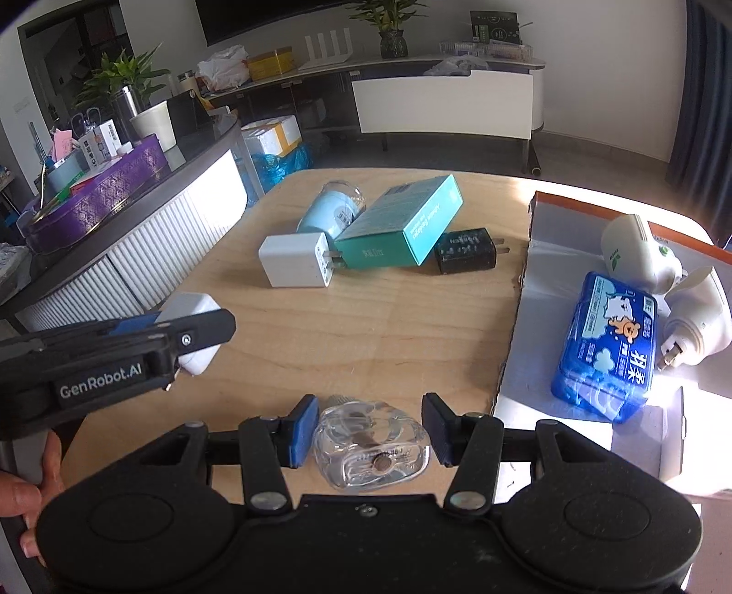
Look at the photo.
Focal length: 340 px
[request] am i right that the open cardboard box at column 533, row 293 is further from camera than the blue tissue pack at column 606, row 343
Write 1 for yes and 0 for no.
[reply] 1
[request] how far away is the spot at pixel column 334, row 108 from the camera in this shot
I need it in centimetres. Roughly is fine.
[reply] roughly 121 cm
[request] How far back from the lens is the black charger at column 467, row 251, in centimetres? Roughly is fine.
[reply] roughly 24 cm
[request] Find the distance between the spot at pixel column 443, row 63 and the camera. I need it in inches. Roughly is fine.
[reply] roughly 34 in
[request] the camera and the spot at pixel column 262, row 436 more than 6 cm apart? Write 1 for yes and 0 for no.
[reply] 1
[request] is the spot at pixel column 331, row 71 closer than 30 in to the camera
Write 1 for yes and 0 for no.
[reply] 0
